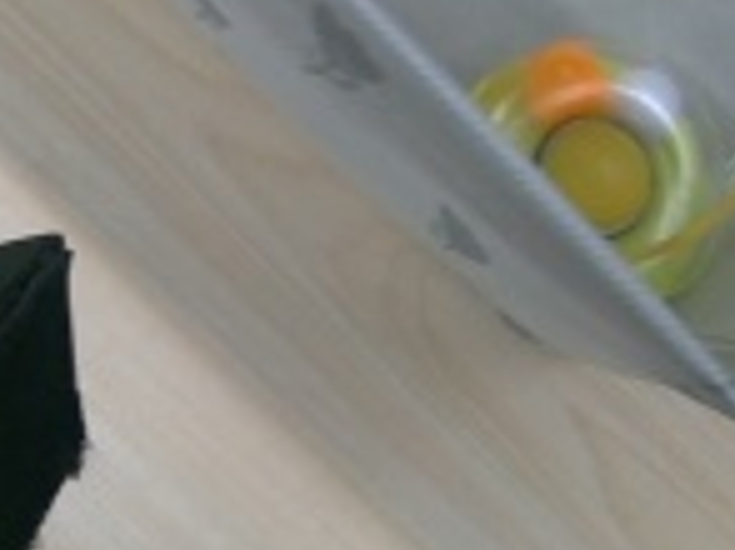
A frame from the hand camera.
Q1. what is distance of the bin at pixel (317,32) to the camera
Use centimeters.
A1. Roughly 20.4 cm

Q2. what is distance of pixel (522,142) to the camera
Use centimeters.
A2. Roughly 34.8 cm

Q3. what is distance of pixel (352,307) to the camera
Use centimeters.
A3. Roughly 38.0 cm

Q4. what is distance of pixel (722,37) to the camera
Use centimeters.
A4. Roughly 38.0 cm

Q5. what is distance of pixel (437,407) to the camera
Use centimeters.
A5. Roughly 38.1 cm

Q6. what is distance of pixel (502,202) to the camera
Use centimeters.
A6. Roughly 20.2 cm

